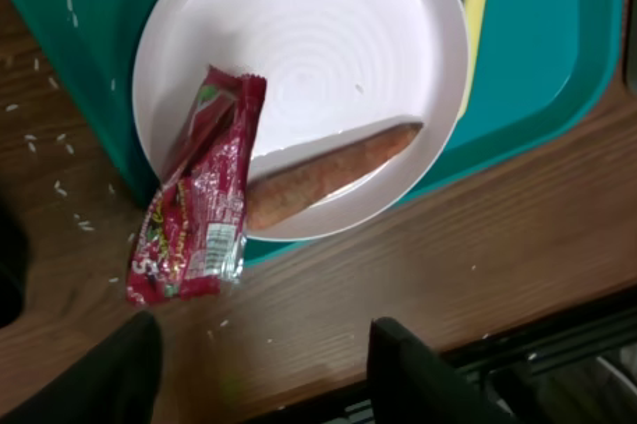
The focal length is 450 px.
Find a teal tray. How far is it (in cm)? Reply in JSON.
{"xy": [548, 55], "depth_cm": 28.7}
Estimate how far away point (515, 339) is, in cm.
42.4
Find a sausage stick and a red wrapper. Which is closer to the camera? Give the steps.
Sausage stick: pixel (285, 193), depth ≈ 27.3 cm
Red wrapper: pixel (186, 261), depth ≈ 24.7 cm
Depths: 24.7 < 27.3
Closer to the camera: red wrapper
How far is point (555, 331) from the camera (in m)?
0.423
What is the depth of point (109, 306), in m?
0.322
